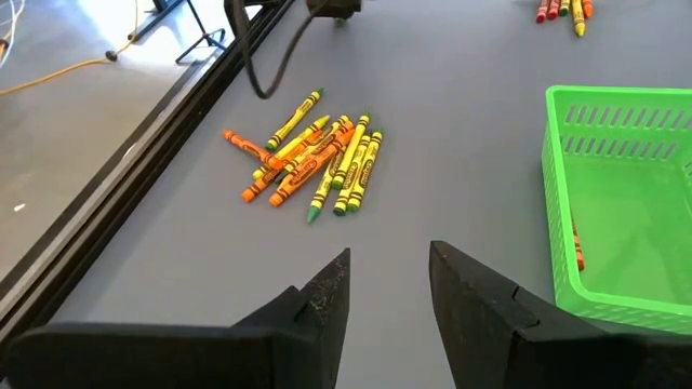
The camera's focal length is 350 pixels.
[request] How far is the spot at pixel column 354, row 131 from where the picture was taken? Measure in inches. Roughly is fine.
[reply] The spot at pixel column 354, row 131 sits about 12 in away.
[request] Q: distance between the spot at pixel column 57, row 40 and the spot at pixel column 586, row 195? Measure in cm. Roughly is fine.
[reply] It comes to 336 cm.
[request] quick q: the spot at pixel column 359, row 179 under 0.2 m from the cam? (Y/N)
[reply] N
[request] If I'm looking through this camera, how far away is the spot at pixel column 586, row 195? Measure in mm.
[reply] Its depth is about 245 mm.
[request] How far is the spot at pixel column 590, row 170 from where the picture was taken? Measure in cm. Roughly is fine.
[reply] Estimated at 26 cm.
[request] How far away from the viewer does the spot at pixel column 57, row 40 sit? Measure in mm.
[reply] Roughly 2473 mm from the viewpoint.
